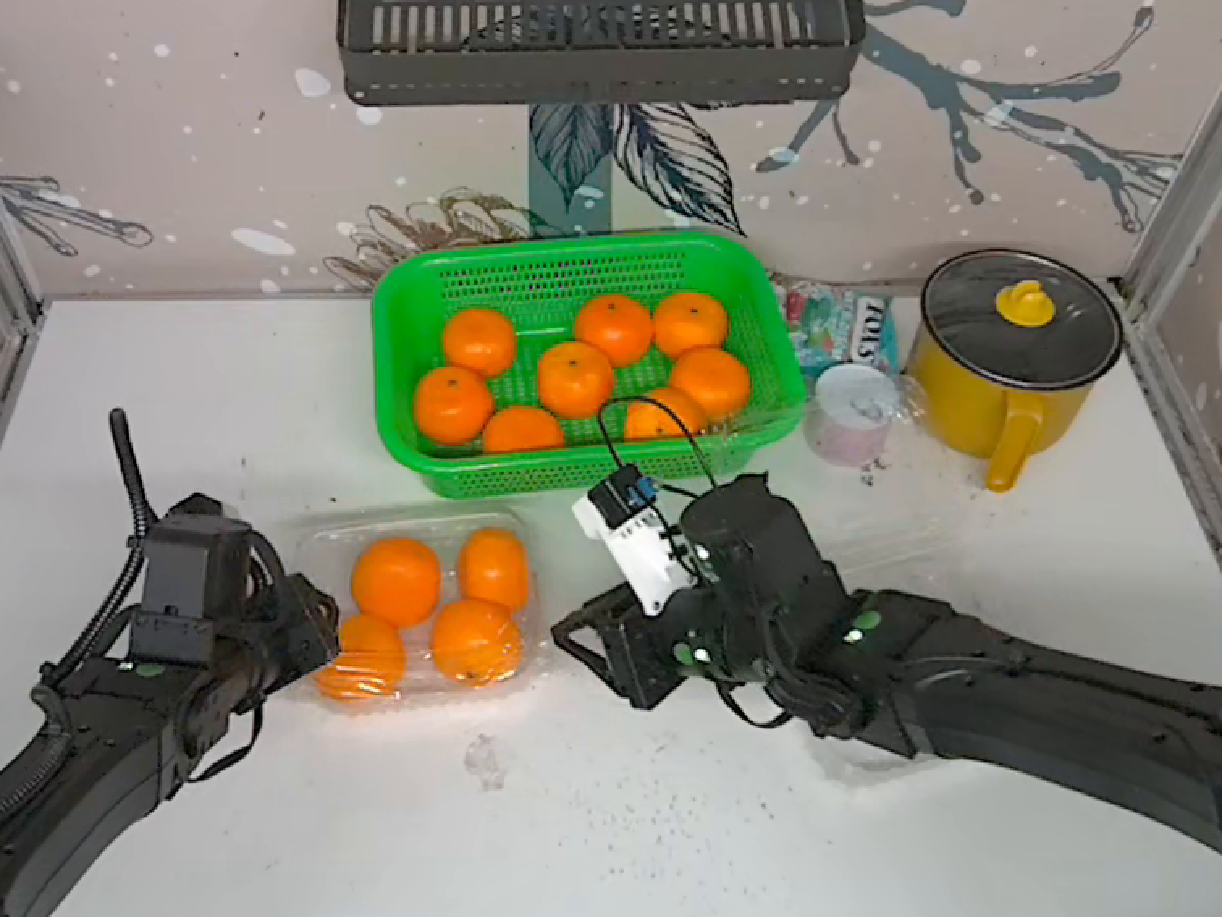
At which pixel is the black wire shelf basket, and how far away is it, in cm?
(440, 16), 107.8 cm
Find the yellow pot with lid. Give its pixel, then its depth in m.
(1011, 342), 1.026 m
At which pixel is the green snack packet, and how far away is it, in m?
(838, 322), 1.160 m
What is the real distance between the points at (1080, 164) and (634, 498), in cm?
69.3
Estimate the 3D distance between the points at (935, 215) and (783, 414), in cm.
33.8
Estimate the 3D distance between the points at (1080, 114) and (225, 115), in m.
0.81
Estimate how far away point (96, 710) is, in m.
0.61
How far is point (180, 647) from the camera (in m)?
0.69
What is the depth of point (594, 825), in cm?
87.9
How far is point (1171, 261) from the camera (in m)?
1.20
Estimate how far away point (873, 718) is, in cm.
62.9
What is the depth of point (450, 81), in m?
0.93
